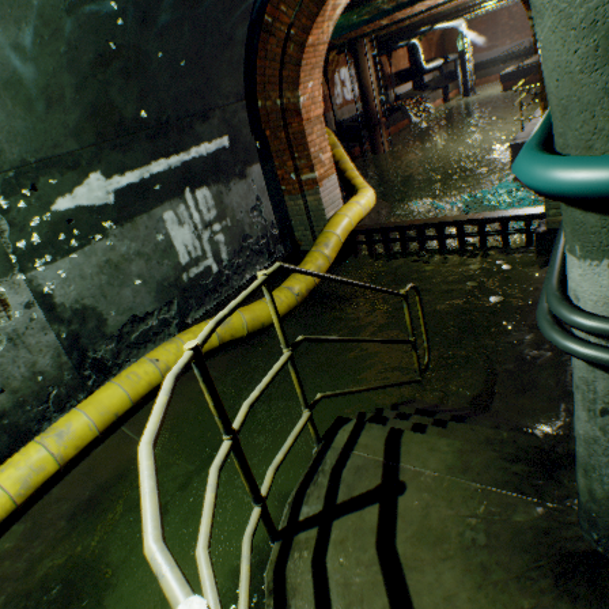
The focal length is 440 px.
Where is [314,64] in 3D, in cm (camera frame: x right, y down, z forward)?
(12, -370, 681)

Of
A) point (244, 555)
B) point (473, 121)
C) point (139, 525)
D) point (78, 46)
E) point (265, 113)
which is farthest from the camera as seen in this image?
point (473, 121)

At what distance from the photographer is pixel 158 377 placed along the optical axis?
500cm

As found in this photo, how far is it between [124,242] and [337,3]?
14.7 feet

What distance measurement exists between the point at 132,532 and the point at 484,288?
499cm

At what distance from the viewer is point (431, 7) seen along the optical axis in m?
18.3

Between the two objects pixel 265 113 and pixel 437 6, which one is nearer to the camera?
pixel 265 113

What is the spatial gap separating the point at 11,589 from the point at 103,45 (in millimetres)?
5074

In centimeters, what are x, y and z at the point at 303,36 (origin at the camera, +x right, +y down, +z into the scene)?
(-4, -381, 626)

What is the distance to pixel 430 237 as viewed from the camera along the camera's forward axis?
7183 millimetres

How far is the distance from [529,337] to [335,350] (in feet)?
7.30

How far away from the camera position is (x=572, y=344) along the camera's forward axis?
150 centimetres

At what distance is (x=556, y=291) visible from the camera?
1618 mm

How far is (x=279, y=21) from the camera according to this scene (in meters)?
6.17

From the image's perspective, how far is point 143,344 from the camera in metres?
5.39

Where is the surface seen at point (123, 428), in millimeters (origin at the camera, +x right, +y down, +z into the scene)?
(-2062, 1407, 4722)

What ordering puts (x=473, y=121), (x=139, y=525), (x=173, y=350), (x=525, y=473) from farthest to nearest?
1. (x=473, y=121)
2. (x=173, y=350)
3. (x=139, y=525)
4. (x=525, y=473)

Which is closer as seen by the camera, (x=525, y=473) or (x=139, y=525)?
(x=525, y=473)

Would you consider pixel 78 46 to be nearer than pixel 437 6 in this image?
Yes

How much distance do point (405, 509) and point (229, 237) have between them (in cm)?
508

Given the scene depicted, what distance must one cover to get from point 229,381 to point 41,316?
2.27m

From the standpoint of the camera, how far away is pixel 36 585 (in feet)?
11.0

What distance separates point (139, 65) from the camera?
4.80 meters
